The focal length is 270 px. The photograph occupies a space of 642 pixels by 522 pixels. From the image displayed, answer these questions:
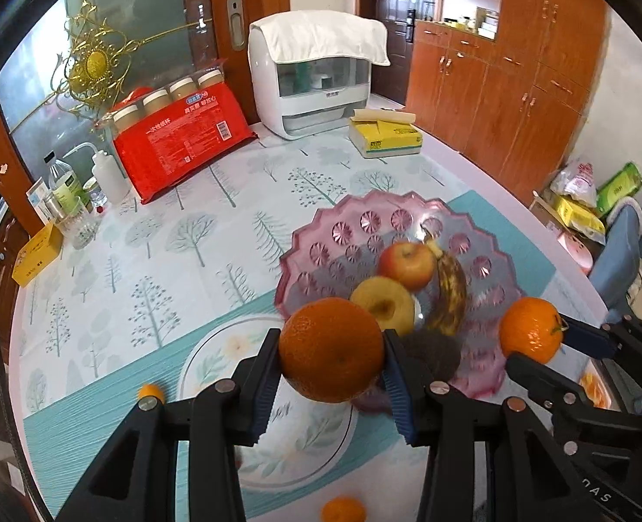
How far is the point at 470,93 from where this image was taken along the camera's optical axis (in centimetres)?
138.8

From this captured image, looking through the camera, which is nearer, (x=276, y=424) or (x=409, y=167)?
(x=276, y=424)

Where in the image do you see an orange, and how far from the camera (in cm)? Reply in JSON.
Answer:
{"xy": [331, 350], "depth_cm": 9.3}

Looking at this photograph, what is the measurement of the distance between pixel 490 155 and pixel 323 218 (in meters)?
1.842

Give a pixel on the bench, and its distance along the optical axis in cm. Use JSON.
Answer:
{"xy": [155, 243], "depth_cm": 38.9}

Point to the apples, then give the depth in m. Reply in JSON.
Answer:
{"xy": [406, 264], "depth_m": 0.278}

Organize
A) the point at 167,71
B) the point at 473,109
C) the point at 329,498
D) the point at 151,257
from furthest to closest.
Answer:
the point at 473,109
the point at 167,71
the point at 151,257
the point at 329,498

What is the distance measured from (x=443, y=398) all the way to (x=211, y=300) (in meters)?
0.314

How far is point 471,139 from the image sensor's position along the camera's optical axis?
62.78 inches

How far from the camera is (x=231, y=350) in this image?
0.284 m

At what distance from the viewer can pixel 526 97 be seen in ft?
3.389

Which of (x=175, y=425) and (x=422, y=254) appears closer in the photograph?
(x=175, y=425)

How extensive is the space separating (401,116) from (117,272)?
2.012 ft

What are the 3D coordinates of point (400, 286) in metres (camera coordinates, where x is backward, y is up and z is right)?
(-0.257, -0.025, 0.079)

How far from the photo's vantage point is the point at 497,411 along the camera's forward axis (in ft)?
0.200

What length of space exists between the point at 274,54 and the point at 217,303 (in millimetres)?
425

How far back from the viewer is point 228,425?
0.210 ft

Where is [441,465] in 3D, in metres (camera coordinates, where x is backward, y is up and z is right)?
(-0.044, -0.048, 0.028)

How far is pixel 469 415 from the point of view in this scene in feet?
0.192

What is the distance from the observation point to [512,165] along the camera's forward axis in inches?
54.64
